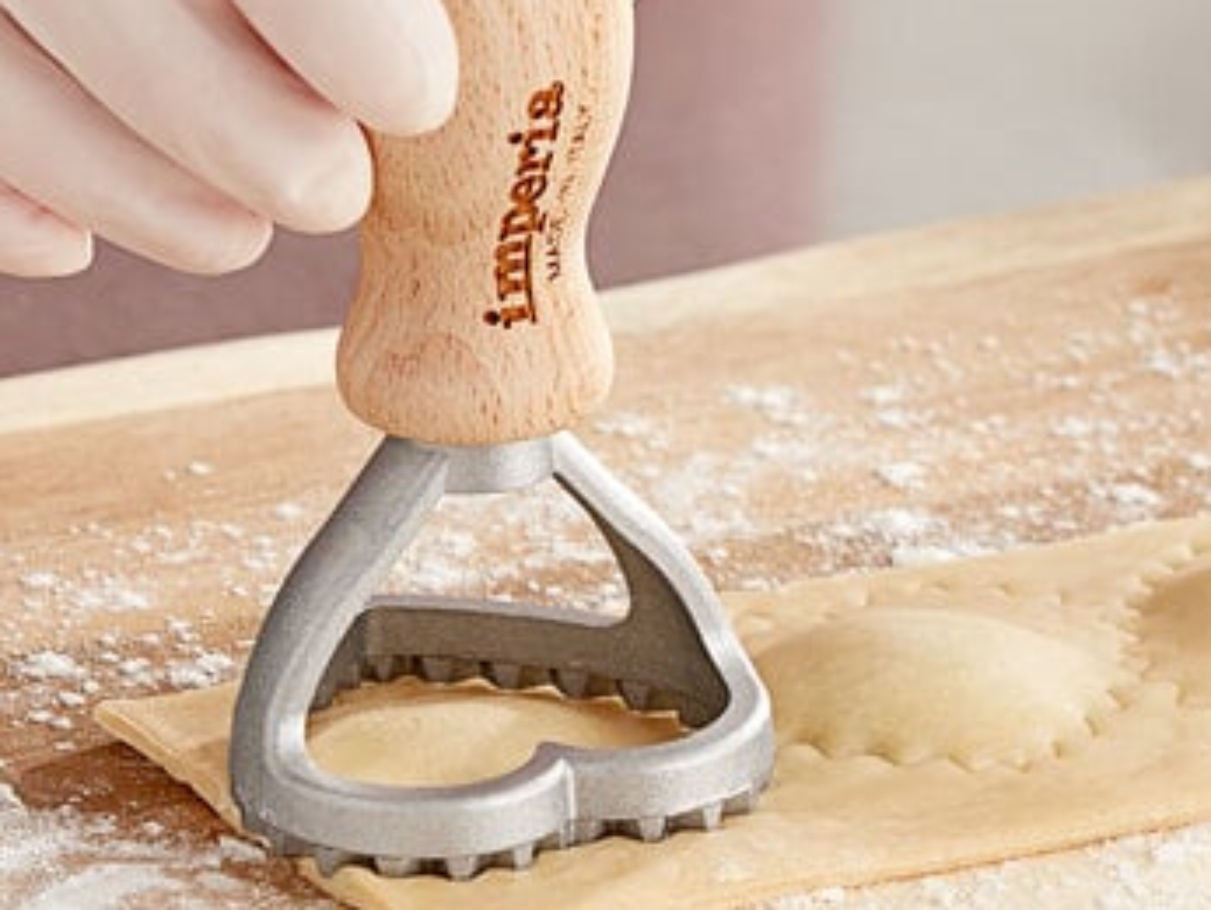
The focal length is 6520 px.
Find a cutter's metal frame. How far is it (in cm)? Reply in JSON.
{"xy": [495, 649], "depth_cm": 76.7}
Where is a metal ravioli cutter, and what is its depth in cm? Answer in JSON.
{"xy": [495, 421], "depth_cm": 73.1}
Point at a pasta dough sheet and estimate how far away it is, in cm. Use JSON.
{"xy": [1037, 701], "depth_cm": 76.5}
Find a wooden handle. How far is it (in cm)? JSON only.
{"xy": [491, 162], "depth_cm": 71.6}
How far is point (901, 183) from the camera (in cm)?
96.3
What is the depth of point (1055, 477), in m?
0.849
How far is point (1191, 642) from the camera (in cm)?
78.7
